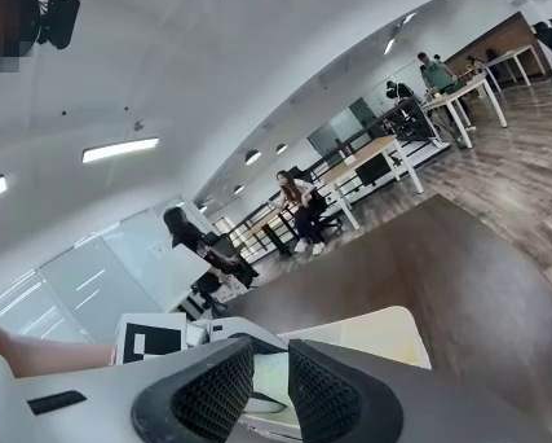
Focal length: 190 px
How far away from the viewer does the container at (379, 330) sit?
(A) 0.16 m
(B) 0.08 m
A
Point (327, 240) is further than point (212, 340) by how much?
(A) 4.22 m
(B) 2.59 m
B
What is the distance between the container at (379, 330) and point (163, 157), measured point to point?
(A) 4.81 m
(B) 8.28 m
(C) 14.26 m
A
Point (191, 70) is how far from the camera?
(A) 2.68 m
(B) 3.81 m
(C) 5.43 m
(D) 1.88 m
A
